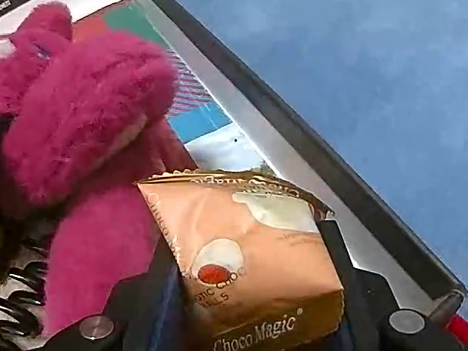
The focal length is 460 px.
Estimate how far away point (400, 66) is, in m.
0.221
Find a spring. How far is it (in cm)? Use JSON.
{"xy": [10, 326], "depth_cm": 12.8}
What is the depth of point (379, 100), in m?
0.205
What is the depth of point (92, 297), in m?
0.102
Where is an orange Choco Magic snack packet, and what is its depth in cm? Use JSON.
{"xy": [242, 235], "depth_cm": 9.4}
